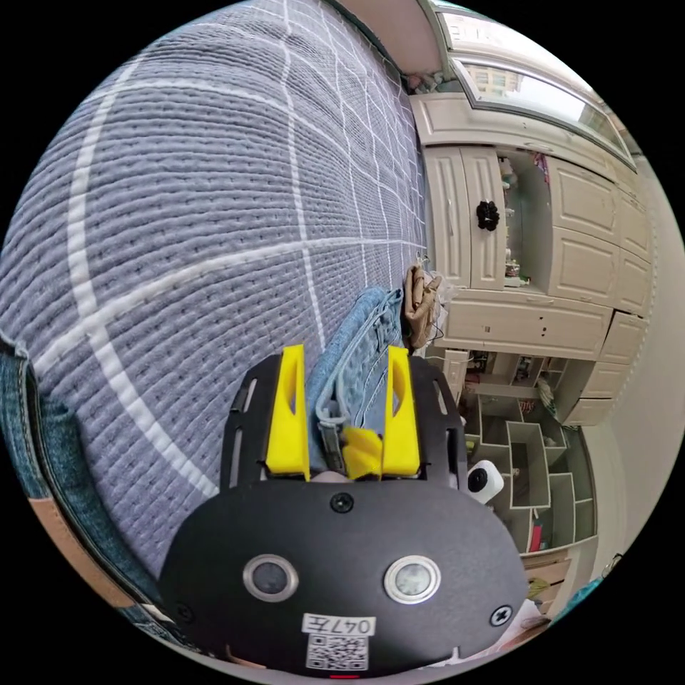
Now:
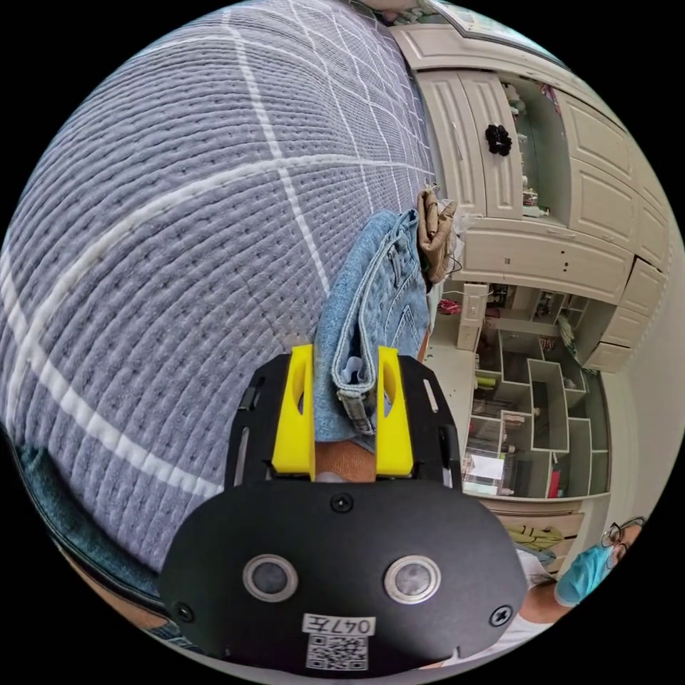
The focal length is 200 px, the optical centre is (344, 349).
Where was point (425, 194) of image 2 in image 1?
[414, 268]
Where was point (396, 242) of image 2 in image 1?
[381, 315]
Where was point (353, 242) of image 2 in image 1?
[348, 311]
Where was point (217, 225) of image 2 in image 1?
[258, 287]
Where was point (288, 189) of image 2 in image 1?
[307, 266]
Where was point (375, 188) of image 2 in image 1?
[371, 264]
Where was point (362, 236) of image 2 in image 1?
[356, 307]
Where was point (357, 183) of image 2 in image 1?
[357, 260]
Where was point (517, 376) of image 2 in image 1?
[496, 438]
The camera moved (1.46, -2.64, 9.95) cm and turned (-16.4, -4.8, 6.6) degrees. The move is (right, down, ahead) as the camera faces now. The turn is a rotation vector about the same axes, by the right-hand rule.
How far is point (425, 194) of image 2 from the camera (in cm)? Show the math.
In image 1: (414, 268)
Lens distortion: too large to triangulate
Depth by eye ~ 102.0 cm
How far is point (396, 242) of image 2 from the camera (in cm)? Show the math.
In image 1: (381, 315)
Lens distortion: too large to triangulate
Depth by eye ~ 45.9 cm
